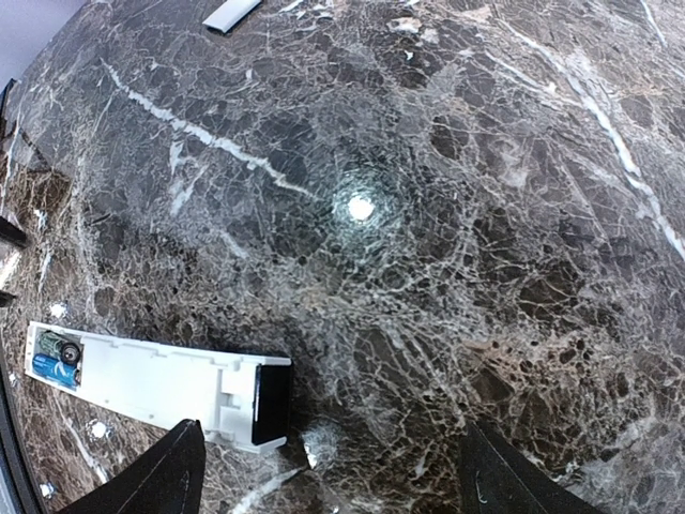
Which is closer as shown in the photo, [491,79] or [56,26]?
[491,79]

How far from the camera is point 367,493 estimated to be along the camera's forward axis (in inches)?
4.00

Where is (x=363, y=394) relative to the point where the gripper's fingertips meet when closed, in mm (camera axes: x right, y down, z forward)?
(10, -8, 18)

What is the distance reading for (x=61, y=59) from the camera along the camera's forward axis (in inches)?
11.85

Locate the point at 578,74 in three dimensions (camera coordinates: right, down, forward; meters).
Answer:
(0.103, -0.076, 0.116)

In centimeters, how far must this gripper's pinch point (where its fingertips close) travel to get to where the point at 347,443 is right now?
1.8

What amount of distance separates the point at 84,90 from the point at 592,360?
0.371 m

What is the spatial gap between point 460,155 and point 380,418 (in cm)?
9.4

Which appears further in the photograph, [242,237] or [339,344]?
[242,237]

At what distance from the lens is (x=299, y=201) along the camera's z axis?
0.454 ft

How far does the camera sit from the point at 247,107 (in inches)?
6.40

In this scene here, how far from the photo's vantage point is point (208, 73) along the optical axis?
0.182m

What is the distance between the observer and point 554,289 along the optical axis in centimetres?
10.1

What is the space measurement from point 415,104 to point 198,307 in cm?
11.9

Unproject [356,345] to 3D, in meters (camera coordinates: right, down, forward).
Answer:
(0.008, 0.028, 0.117)

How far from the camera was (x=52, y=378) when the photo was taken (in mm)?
129

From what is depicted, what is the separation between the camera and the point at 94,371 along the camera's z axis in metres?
0.122

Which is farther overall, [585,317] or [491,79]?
[491,79]

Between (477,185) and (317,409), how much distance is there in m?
0.093

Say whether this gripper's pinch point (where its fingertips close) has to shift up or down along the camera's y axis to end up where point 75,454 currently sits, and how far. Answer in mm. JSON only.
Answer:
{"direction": "down", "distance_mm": 52}

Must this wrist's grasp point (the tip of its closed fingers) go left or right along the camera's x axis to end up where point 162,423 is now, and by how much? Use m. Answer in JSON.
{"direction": "left", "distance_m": 0.057}

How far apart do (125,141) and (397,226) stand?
0.172m

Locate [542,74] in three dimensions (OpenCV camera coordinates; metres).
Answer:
(0.086, -0.075, 0.121)

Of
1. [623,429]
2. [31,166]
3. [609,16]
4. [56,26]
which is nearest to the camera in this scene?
[623,429]

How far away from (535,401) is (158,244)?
16.2 cm

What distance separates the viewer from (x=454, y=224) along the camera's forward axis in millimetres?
118

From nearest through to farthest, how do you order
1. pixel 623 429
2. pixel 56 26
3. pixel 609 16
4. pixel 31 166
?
pixel 623 429
pixel 609 16
pixel 31 166
pixel 56 26
